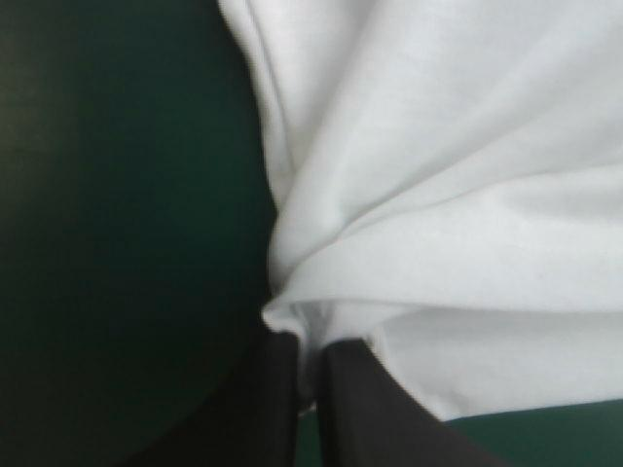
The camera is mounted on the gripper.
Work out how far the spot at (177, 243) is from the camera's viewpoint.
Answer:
The spot at (177, 243) sits about 0.110 metres away.
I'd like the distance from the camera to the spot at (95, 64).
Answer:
It's roughly 0.094 metres from the lens.
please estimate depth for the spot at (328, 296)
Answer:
The depth is 0.107 metres.
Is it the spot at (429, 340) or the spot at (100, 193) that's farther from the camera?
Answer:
The spot at (429, 340) is farther.
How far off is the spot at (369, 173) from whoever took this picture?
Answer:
Around 0.109 metres.
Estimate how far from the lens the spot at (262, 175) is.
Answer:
I'd say 0.108 metres.
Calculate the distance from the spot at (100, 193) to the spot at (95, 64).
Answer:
Somewhere around 0.026 metres.
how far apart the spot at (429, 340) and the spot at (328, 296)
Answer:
It comes to 0.037 metres.
